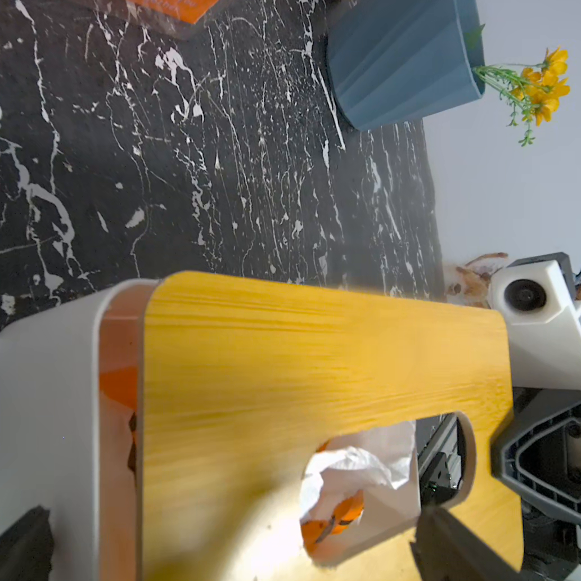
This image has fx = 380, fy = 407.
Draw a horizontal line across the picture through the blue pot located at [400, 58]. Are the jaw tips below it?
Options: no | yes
yes
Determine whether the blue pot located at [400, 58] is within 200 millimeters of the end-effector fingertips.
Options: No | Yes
No
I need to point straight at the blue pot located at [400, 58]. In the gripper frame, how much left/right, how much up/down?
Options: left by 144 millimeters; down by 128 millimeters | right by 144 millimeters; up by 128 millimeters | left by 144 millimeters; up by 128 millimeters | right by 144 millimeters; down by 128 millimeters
right by 144 millimeters; up by 128 millimeters
